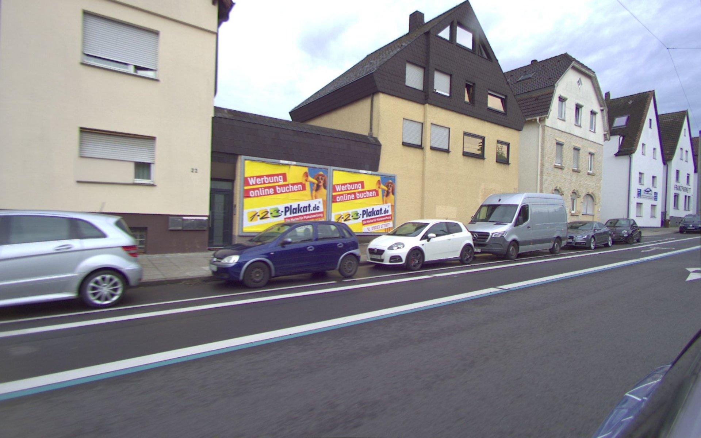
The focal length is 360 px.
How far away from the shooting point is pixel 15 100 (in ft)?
31.0

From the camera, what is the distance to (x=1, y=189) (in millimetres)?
9343

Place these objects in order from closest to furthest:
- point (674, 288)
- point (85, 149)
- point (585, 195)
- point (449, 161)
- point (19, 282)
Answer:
point (19, 282) < point (674, 288) < point (85, 149) < point (449, 161) < point (585, 195)

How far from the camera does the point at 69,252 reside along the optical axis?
5.79 meters

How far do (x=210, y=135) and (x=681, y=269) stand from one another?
48.8 ft

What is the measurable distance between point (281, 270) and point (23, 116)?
8.06 m

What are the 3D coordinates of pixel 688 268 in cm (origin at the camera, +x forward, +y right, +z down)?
(1074, 1015, 152)

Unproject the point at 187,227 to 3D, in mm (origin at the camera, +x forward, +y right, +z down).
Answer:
(11840, -5173, 392)

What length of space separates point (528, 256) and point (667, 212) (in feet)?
139

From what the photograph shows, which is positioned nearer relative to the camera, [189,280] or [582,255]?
[189,280]

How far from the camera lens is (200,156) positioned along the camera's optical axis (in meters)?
12.1

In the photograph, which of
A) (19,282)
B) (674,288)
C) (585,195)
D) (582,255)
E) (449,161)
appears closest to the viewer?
(19,282)

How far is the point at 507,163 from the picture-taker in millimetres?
22438

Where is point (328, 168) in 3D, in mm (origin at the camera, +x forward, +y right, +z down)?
(15280, -747, -1872)

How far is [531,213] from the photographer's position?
14.1m

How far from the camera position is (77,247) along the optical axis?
5829 mm

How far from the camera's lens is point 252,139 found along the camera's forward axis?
13.3 meters

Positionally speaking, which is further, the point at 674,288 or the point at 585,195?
the point at 585,195

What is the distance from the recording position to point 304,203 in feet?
48.3

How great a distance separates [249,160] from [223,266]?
21.1 feet

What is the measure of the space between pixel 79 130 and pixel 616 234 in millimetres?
26573

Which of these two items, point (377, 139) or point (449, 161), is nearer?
point (377, 139)

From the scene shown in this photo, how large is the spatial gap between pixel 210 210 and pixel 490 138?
645 inches
